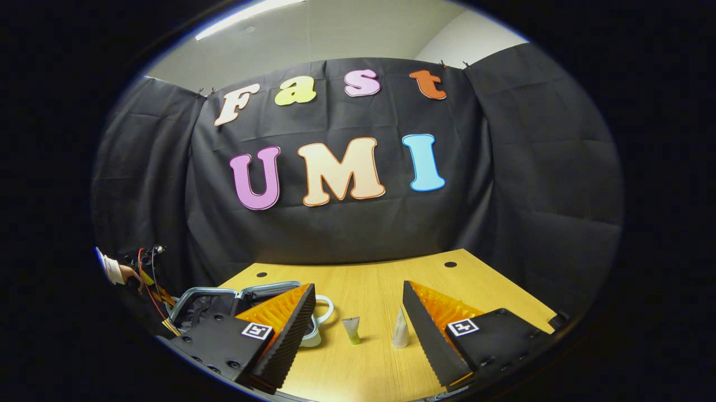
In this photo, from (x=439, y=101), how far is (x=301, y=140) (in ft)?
2.794

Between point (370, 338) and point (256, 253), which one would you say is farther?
point (256, 253)

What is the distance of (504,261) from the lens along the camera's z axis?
0.774m

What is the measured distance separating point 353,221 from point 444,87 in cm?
113.7

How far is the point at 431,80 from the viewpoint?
827 mm

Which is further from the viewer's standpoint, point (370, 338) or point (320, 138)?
point (320, 138)

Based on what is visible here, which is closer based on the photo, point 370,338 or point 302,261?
point 370,338

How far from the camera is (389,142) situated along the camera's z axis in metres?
0.824

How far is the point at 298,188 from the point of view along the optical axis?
798 mm

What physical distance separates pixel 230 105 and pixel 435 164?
137.9 cm

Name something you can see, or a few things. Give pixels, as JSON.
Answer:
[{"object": "table", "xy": [364, 368]}]

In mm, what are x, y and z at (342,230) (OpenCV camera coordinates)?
(-72, 123, 814)

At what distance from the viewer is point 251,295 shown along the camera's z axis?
471 millimetres

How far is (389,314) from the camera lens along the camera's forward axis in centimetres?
45.1

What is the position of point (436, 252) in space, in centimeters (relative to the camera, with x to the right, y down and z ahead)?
(41.2, 27.0, 85.1)

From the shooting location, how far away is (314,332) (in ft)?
1.015

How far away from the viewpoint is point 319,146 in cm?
80.4

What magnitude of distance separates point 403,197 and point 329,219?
35.8 centimetres
